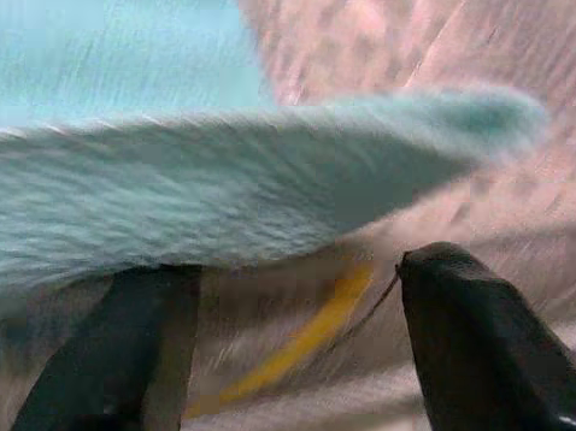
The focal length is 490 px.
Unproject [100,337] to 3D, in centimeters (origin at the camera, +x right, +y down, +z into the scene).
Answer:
(-2.4, 1.6, 6.1)

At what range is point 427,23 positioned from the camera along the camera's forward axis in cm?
19.5

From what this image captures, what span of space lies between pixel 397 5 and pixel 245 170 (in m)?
0.15

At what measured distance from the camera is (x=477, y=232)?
15.4 cm

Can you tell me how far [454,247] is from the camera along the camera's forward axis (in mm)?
91

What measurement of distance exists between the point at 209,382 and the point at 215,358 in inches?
0.49

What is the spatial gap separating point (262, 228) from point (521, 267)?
0.12 metres

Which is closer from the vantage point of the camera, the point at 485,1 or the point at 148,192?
the point at 148,192

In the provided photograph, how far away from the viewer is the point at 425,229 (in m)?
0.14

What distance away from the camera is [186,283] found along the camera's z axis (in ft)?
0.24

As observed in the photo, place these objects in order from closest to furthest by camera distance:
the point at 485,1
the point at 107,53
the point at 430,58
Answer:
the point at 107,53, the point at 430,58, the point at 485,1

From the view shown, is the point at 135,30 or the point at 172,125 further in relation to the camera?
the point at 135,30

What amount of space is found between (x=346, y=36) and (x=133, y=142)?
0.12 m

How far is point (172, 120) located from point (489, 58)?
171 mm

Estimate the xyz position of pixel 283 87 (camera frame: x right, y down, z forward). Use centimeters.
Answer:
(-0.1, -3.8, 14.8)

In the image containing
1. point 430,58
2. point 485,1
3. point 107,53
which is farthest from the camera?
point 485,1

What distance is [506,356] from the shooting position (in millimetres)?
63

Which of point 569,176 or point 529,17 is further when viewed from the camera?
point 529,17

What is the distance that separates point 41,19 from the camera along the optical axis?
117 millimetres

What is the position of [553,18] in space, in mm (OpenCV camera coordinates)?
(120, -89, 233)

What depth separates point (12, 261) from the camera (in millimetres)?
69

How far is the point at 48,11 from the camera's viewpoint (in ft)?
0.39

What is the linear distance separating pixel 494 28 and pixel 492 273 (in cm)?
16.1
